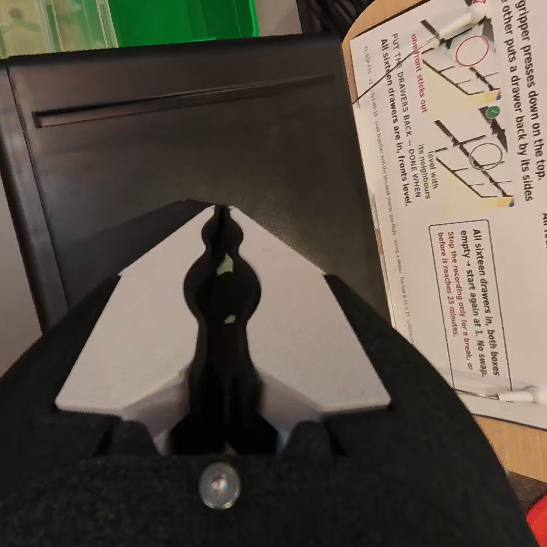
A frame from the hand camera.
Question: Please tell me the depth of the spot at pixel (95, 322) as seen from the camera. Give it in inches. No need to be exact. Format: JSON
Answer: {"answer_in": 3}

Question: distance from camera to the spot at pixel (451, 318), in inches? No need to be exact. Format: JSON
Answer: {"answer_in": 11}

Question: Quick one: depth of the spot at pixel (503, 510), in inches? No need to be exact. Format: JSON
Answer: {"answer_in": 2}

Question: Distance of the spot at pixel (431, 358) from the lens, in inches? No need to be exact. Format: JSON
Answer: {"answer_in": 11}

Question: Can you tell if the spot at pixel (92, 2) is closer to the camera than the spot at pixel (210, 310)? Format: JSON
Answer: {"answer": false}

